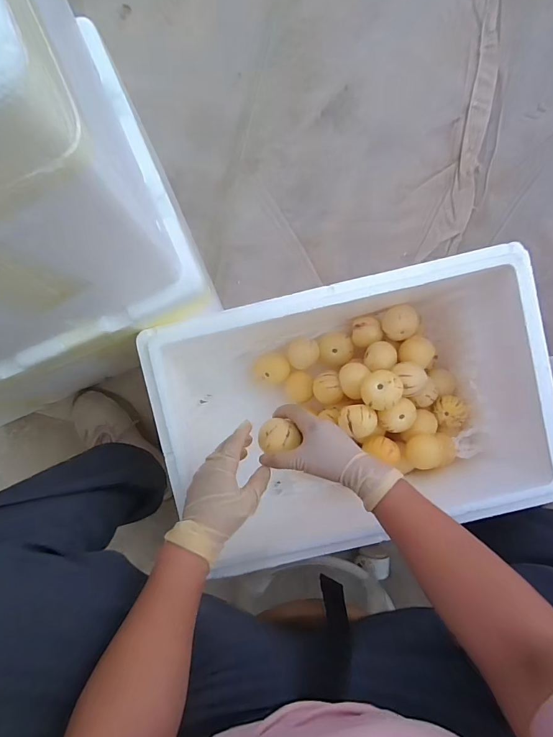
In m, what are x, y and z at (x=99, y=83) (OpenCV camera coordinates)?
(-0.170, -0.270, 0.390)

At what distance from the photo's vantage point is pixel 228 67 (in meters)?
0.703

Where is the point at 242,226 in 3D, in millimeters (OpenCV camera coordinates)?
(-58, -235, 674)

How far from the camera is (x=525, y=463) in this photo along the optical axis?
0.481 meters

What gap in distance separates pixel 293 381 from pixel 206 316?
0.679ft

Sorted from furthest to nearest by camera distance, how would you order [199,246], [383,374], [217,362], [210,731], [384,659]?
[199,246] → [217,362] → [383,374] → [384,659] → [210,731]

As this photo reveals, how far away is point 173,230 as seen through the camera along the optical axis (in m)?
0.401

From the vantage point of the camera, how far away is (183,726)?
0.284 metres

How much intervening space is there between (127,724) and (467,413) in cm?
54.5

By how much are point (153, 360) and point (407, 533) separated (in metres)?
0.313

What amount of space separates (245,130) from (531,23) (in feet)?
1.614

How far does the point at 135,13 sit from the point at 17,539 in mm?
820

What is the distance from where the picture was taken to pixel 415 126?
70.4cm

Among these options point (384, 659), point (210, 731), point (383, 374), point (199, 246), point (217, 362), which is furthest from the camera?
point (199, 246)

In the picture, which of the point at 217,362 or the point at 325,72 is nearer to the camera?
the point at 217,362

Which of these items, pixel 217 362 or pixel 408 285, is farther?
pixel 217 362

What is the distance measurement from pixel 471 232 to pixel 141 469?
0.653 metres

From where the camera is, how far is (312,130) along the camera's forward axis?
2.283ft

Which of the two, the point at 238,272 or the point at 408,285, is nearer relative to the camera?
the point at 408,285

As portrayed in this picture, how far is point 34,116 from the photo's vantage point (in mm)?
152

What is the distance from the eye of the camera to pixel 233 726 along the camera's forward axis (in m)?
0.291

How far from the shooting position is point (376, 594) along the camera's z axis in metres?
0.553

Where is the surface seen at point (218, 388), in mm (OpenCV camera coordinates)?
(-92, 33, 607)
